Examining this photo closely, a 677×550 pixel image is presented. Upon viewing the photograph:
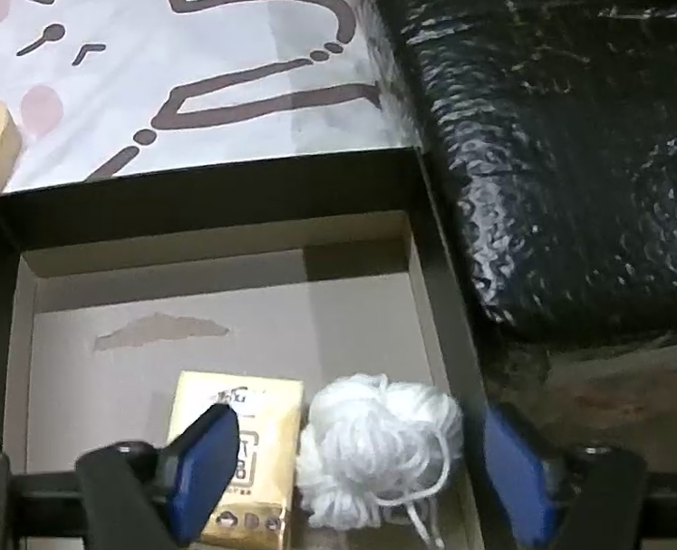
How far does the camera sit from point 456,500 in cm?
25.2

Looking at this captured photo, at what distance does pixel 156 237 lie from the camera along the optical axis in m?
0.32

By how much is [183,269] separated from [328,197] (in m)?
0.08

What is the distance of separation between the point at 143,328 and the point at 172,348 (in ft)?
0.06

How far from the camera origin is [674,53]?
0.942 feet

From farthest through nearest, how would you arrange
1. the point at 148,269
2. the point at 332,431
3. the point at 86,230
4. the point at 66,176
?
the point at 66,176
the point at 148,269
the point at 86,230
the point at 332,431

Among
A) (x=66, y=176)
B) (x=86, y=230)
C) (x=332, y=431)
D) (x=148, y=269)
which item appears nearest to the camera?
(x=332, y=431)

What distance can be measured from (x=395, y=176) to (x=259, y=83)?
0.14m

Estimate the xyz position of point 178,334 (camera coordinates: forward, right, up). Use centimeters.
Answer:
(31.4, -7.6, -2.9)

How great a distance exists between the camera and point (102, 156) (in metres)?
0.37

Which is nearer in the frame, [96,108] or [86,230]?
[86,230]

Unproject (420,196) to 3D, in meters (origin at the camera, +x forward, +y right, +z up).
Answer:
(0.285, 0.035, 0.033)

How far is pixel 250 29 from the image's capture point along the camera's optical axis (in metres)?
0.42

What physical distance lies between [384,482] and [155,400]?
0.12 metres

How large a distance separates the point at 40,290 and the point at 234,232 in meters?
0.11

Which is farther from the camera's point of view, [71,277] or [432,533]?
[71,277]

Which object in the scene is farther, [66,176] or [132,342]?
[66,176]

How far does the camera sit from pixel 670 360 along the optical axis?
0.28 m

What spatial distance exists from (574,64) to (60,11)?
1.188 feet

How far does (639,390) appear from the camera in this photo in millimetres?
325

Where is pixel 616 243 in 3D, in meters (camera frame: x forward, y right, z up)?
(0.253, 0.111, 0.012)

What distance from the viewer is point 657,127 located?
0.891 ft

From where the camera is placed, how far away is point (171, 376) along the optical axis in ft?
1.00
